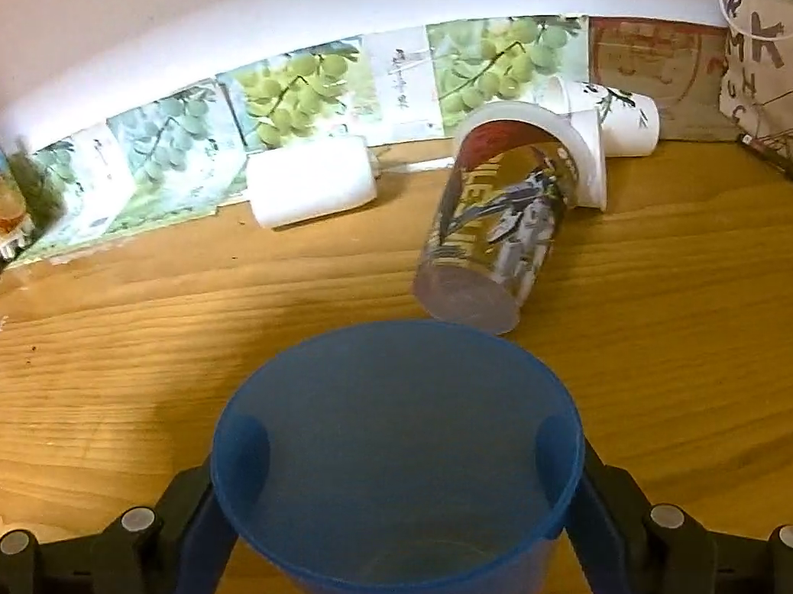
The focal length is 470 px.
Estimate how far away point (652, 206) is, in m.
0.302
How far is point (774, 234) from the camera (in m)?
0.260
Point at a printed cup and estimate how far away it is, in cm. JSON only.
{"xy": [493, 233], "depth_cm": 21.1}
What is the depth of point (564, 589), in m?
0.145
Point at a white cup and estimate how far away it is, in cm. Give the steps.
Location: (314, 191)
Edges: (246, 196), (374, 165)
Size in pixels = sqrt((374 - 246)^2 + (196 - 165)^2) = 132 px
Actual size ≈ 9.6 cm
Distance from the camera = focal length * actual size / size in pixels = 470 * 9.6 / 132 = 34.2 cm
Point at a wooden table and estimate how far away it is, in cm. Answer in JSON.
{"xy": [703, 370], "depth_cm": 20.1}
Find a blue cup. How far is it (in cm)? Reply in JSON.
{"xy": [398, 492], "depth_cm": 11.7}
